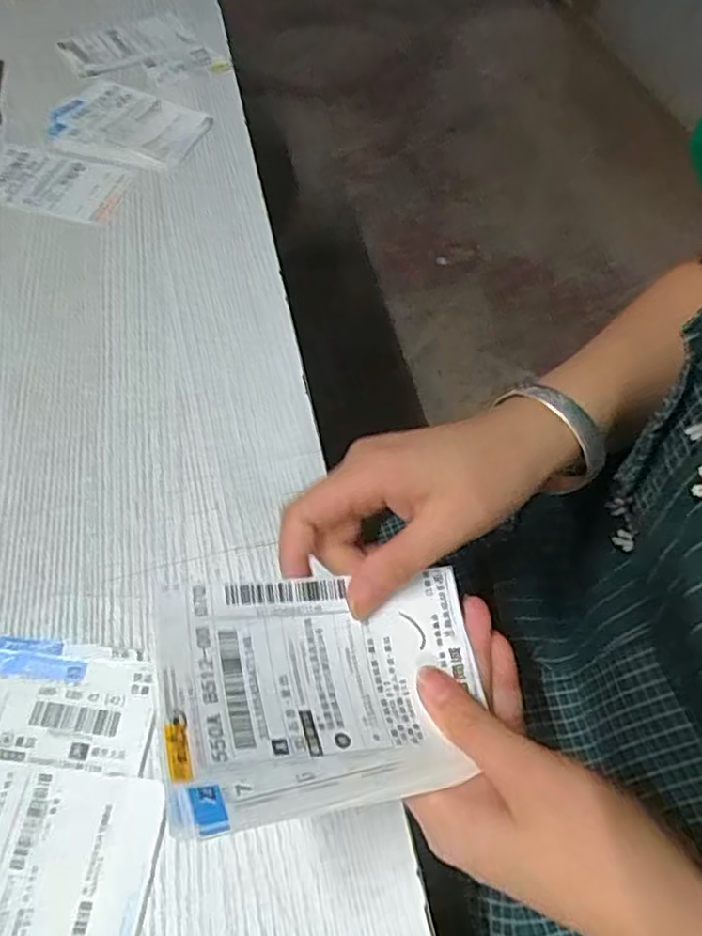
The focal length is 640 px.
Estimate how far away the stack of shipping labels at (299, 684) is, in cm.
24.4
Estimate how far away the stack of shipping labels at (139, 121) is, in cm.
58.8
